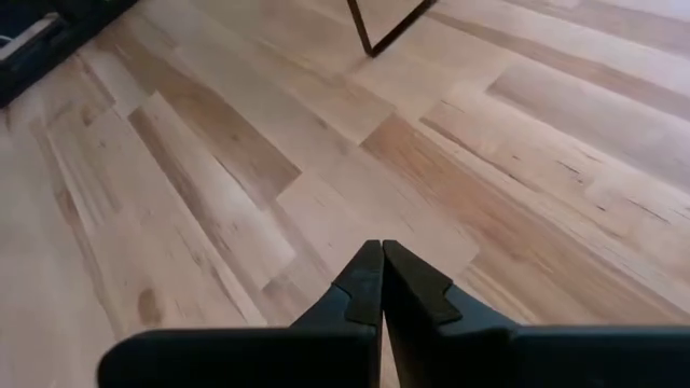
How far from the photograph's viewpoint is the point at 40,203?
35.7 cm

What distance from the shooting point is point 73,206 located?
0.337m

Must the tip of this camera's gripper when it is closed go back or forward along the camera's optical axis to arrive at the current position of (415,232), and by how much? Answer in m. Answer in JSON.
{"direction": "forward", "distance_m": 0.115}

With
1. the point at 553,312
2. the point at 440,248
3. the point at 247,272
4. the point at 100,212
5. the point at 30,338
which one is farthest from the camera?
the point at 100,212

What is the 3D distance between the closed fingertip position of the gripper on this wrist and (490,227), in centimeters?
12.5

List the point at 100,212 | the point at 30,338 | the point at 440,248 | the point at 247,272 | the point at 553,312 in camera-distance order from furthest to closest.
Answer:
1. the point at 100,212
2. the point at 30,338
3. the point at 247,272
4. the point at 440,248
5. the point at 553,312

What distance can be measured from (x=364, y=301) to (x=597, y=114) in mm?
233

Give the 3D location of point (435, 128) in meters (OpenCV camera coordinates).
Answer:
(0.060, -0.049, 0.256)

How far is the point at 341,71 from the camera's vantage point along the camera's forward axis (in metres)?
0.313

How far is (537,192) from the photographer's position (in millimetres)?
213

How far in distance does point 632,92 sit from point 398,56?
0.169m

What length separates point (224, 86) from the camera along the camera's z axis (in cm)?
35.4

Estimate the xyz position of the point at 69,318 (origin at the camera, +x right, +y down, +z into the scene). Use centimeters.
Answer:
(-22.6, 9.8, 27.5)

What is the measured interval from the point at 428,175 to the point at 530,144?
2.70 inches

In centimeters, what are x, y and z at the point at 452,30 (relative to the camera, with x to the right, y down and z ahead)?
(8.5, -14.0, 29.6)

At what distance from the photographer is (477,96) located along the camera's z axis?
0.845ft

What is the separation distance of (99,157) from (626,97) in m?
0.464

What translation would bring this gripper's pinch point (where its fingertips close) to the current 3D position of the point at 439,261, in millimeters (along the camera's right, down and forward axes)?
(42, 21, 102)

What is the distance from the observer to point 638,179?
0.199 meters

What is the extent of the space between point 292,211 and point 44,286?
23.6 cm

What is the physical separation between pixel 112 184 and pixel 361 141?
251 mm

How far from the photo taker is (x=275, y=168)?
0.284m

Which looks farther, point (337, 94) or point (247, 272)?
point (337, 94)

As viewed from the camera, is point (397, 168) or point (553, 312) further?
point (397, 168)

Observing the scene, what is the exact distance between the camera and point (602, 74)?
0.235m

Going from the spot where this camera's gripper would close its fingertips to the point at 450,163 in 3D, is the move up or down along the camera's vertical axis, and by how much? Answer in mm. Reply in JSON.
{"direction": "up", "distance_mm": 40}

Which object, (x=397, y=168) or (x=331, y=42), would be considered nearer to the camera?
(x=397, y=168)
